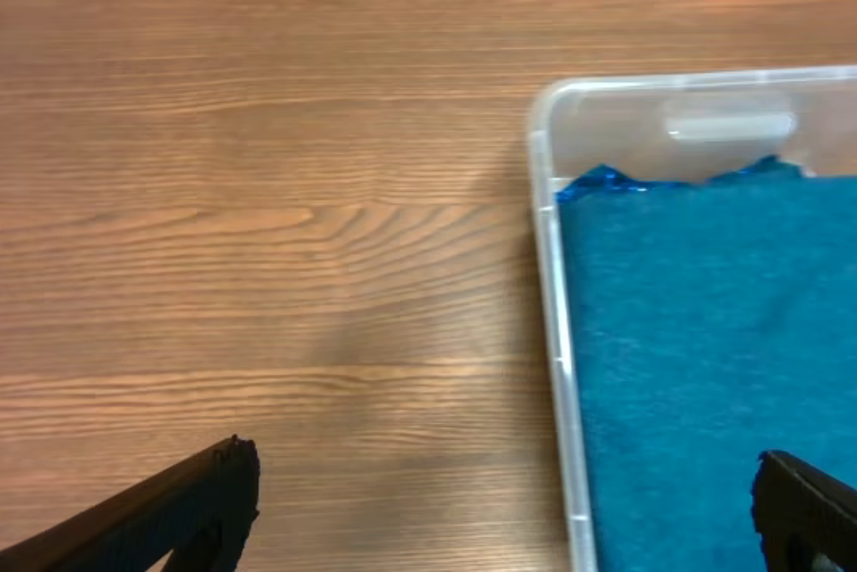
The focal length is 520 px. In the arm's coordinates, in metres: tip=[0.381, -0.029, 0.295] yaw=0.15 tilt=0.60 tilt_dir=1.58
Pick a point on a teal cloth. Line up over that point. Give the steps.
Teal cloth: pixel (753, 309)
Where the gripper would land: (465, 383)
Error right in the image: about 0.163 m
Error up in the image: about 0.049 m
Image right, in the arm's axes = (cos(yaw), sin(yaw)) = (cos(0.15), sin(0.15)) = (0.989, 0.149)
Image up, in the arm's axes = (-sin(yaw), cos(yaw)) = (-0.149, 0.989)
Move = error right * image right + error up * image up = 0.163 * (0.989, 0.149) + 0.049 * (-0.149, 0.989) = (0.154, 0.073) m
Goal = tip + move = (0.381, -0.029) + (0.154, 0.073) = (0.535, 0.044) m
Length of the move = sqrt(0.154^2 + 0.073^2) = 0.170 m
Lined up already (within 0.02 m)? 0.170 >= 0.02, so no
